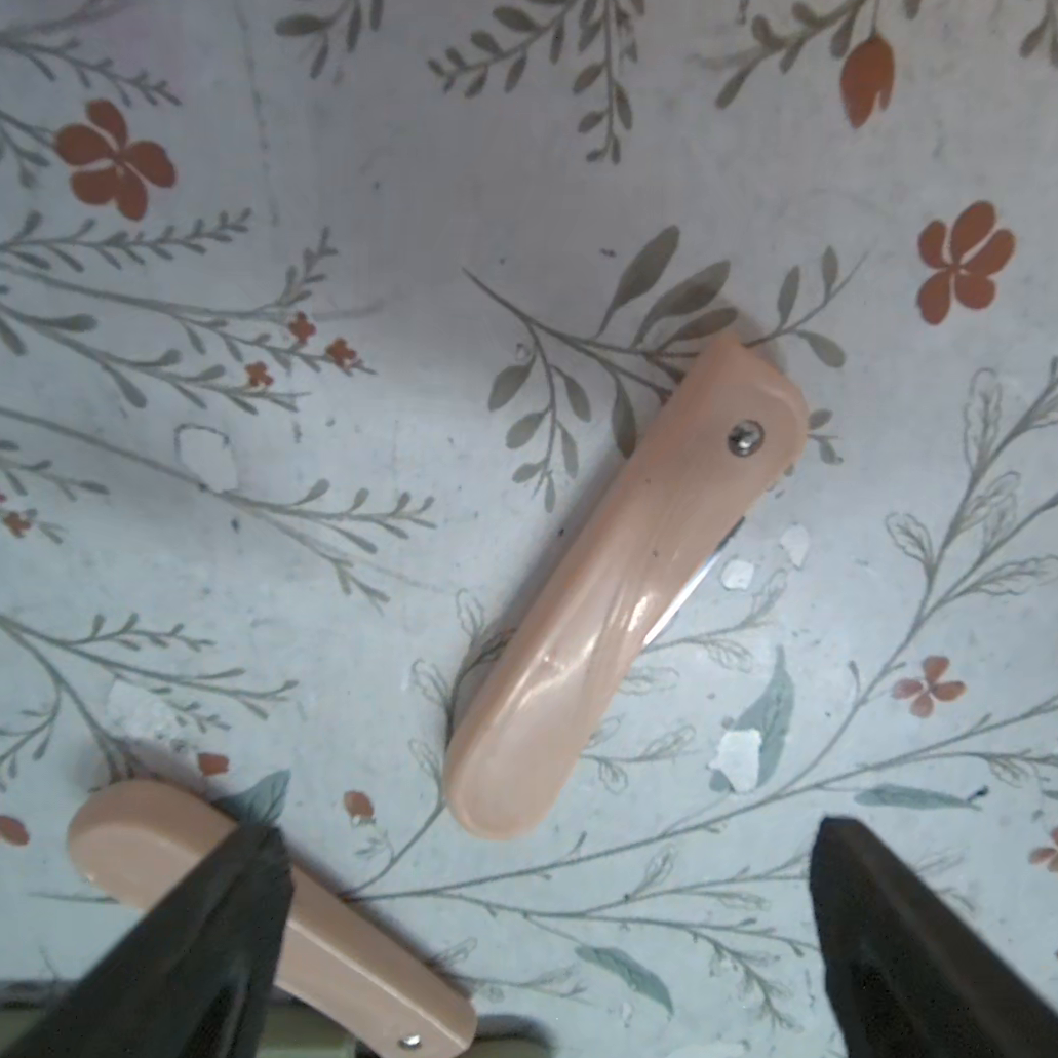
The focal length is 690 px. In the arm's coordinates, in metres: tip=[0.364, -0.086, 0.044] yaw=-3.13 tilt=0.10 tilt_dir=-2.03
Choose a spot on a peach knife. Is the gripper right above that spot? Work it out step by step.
Peach knife: at (620, 592)
Spot straight below the gripper: (559, 698)
Gap right in the image ≈ 0.011 m
Gap up in the image ≈ 0.020 m
Image right, in the arm's axes = (cos(yaw), sin(yaw)) = (cos(-3.13), sin(-3.13)) = (-1.000, -0.012)
Image up, in the arm's axes = (-sin(yaw), cos(yaw)) = (0.012, -1.000)
Move = gap right * image right + gap up * image up = 0.011 * (-1.000, -0.012) + 0.020 * (0.012, -1.000) = (-0.011, -0.020) m
New position = tip + move = (0.364, -0.086) + (-0.011, -0.020) = (0.353, -0.106) m
Distance to move = sqrt((-0.011)^2 + (-0.020)^2) = 0.023 m
Lined up (within 0.02 m)? 0.023 >= 0.02, so no
